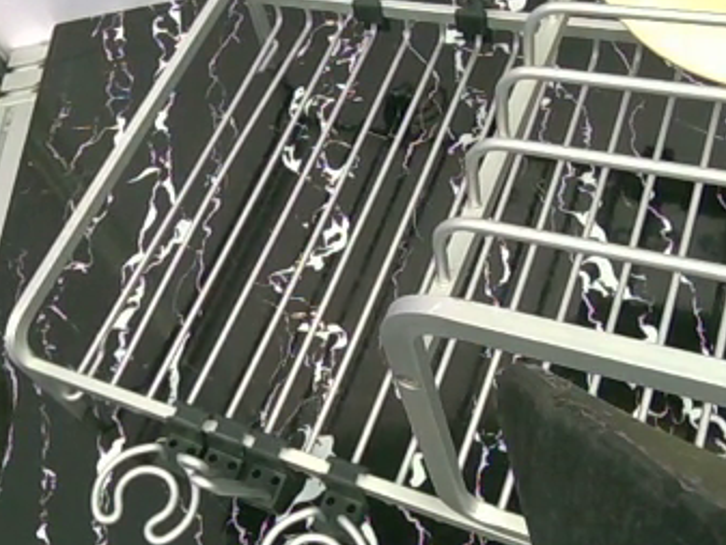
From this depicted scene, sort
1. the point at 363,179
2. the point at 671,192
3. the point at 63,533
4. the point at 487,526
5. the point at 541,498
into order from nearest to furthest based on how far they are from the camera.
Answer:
the point at 541,498
the point at 487,526
the point at 63,533
the point at 671,192
the point at 363,179

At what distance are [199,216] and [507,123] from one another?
0.318 metres

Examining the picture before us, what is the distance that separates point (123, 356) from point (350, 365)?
0.467 ft

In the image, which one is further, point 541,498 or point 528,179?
point 528,179

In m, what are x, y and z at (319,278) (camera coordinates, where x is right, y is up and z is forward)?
(-0.027, -0.004, 0.514)

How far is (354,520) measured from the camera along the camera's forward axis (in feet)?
1.394

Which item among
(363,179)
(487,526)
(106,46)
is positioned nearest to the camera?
(487,526)

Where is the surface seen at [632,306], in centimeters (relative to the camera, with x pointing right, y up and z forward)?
(14.3, -1.9, 46.9)

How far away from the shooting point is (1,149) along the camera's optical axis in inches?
25.47

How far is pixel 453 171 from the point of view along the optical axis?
0.540m

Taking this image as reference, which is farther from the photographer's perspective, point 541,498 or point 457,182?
point 457,182

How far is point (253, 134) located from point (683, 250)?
28.8 cm

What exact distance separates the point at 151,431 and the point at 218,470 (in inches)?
3.51

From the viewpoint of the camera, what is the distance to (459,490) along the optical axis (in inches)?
12.86

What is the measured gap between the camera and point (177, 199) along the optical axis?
56.5cm

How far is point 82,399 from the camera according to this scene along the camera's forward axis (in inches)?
19.36

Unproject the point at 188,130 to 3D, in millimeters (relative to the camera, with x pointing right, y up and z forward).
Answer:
(-127, 103, 601)

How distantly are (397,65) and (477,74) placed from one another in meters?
0.056

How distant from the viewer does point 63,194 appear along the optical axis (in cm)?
59.0

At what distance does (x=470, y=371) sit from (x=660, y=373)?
269 millimetres

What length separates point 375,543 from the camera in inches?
16.55

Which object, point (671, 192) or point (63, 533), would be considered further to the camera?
point (671, 192)

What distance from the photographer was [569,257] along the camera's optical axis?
0.492 meters
